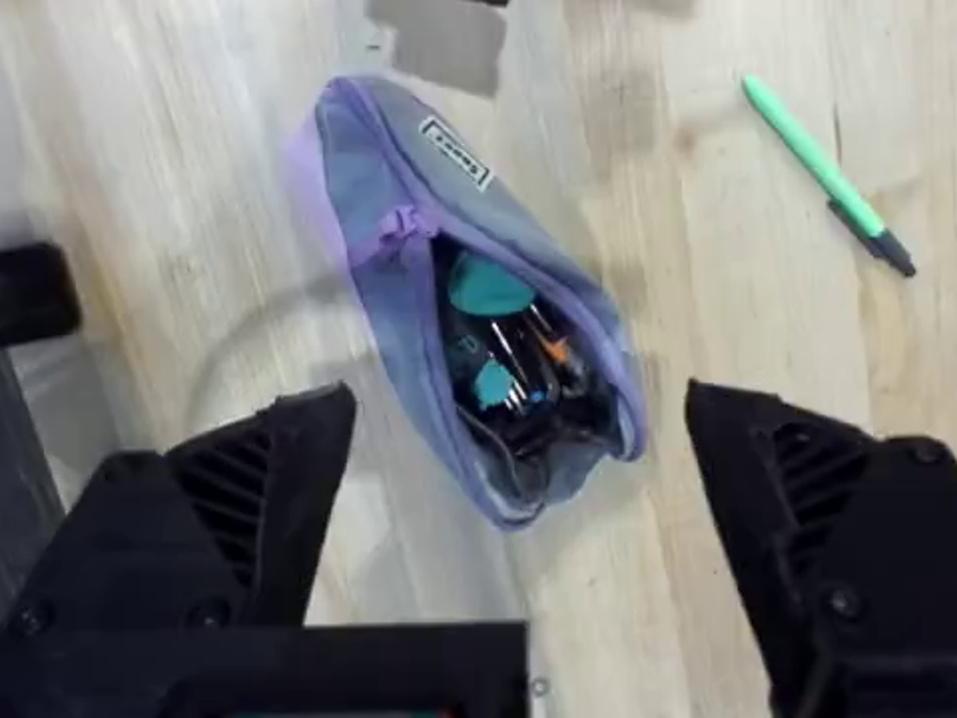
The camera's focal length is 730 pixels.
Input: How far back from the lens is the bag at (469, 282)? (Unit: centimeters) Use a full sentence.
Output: In camera coordinates, the bag at (469, 282) has a depth of 34.2 cm.
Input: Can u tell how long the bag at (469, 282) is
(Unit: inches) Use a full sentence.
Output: End to end, the bag at (469, 282) spans about 8.3 in.
